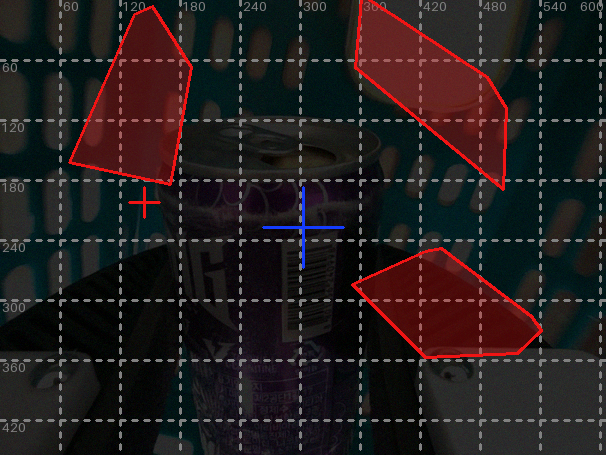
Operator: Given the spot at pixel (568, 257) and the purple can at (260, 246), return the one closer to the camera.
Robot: The purple can at (260, 246)
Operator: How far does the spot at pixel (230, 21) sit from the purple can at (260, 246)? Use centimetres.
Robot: 12.2 cm
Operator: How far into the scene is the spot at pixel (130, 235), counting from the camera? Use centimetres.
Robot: 19.1 cm
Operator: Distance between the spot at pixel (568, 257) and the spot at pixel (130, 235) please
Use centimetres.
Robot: 20.7 cm
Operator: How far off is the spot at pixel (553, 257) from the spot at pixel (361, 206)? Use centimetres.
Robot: 12.9 cm
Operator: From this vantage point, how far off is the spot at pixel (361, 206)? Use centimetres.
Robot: 8.5 cm
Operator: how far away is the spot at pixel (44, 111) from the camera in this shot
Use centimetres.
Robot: 12.0 cm
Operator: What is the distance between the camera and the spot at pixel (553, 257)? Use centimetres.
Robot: 16.5 cm
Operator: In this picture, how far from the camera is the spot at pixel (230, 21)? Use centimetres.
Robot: 15.7 cm
